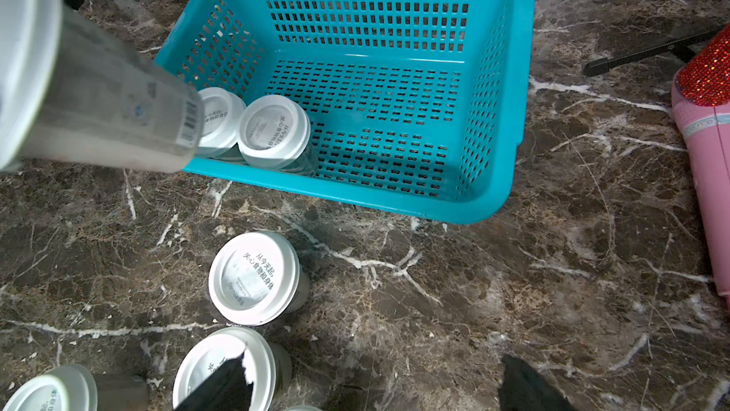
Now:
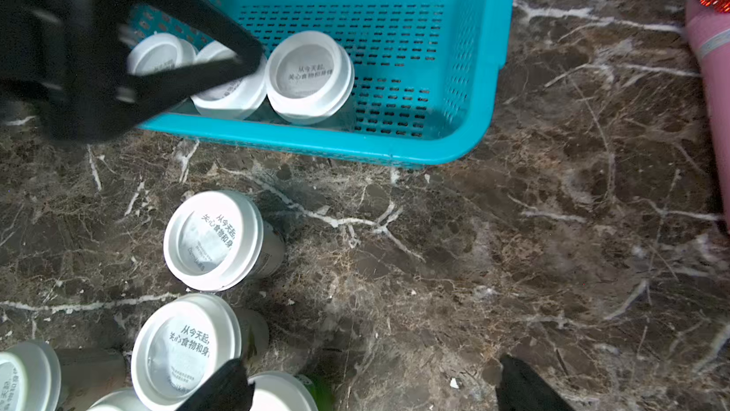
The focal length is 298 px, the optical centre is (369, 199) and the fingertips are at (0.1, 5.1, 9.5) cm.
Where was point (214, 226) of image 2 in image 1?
[253, 264]
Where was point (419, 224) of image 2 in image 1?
[437, 270]
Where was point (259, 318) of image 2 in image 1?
[284, 353]
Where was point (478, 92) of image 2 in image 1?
[499, 163]
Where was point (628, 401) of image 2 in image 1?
out of view
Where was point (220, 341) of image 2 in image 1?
[259, 375]
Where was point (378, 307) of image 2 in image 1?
[398, 347]
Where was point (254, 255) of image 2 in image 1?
[291, 294]
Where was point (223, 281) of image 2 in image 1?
[262, 317]
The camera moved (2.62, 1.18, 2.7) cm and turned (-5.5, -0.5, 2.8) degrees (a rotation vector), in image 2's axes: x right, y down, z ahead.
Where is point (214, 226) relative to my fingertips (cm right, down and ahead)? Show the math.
Match in image 1: (253, 264)
Lens distortion: small
Corrected for the turn = (253, 264) rotated by (5.5, 0.5, -2.8) degrees = (260, 240)
Disparity in x = 260 - 214 = 46 px
Pixels from centre = 260 - 369 = -109 px
Depth = (focal length * move right - pixels from centre * move ahead) / disparity = (298 * 2.62 - (-109) * 2.7) / 46 = (780.76 - (-294.3)) / 46 = 1075.06 / 46 = 23.4 cm
Right of the camera = (x - centre x) * depth / focal length = (214 - 369) * 23.4 / 298 = -12.2 cm
Down from the camera = (y - centre y) * depth / focal length = (226 - 199) * 23.4 / 298 = 2.1 cm
From the fingertips = (right, down, depth) - fingertips = (-12.2, 2.1, 23.4) - (0.1, 5.1, 9.5) = (-12.3, -3.0, 13.9) cm
Between the fingers? no
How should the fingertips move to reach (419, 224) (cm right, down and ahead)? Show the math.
Match in image 1: (437, 270)
Lens distortion: small
Corrected for the turn = (437, 270) rotated by (5.5, 0.5, -2.8) degrees = (441, 237)
Disparity in x = 441 - 419 = 22 px
Pixels from centre = 441 - 369 = 72 px
Depth = (focal length * move right - pixels from centre * move ahead) / disparity = (298 * 2.62 - 72 * 2.7) / 22 = (780.76 - 194.4) / 22 = 586.36 / 22 = 26.7 cm
Right of the camera = (x - centre x) * depth / focal length = (419 - 369) * 26.7 / 298 = 4.5 cm
Down from the camera = (y - centre y) * depth / focal length = (224 - 199) * 26.7 / 298 = 2.2 cm
From the fingertips = (right, down, depth) - fingertips = (4.5, 2.2, 26.7) - (0.1, 5.1, 9.5) = (4.4, -2.9, 17.2) cm
Between the fingers? no
